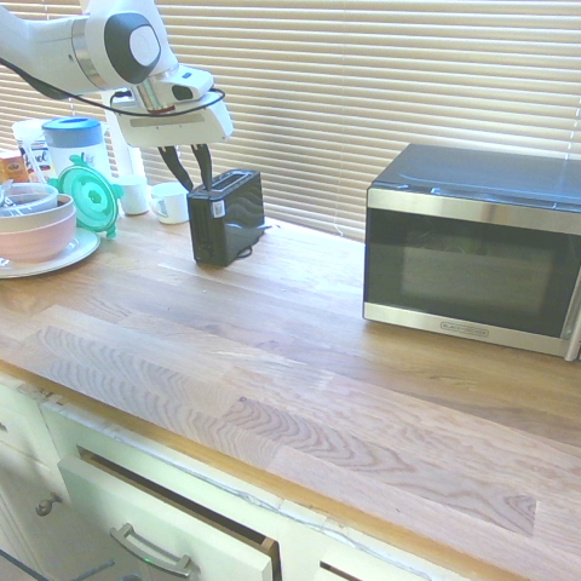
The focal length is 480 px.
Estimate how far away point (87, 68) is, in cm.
62.8
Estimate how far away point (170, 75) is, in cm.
73.4
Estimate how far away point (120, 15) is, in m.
0.616
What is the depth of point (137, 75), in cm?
65.1
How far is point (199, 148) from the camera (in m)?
0.826
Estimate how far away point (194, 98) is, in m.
0.749
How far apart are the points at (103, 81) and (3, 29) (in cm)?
11.5
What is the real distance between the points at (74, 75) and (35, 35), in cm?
6.2
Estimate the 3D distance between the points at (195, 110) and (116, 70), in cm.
15.6
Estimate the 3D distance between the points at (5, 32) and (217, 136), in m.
0.298
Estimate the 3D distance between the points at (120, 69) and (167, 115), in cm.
16.1
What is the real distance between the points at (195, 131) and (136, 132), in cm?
11.1
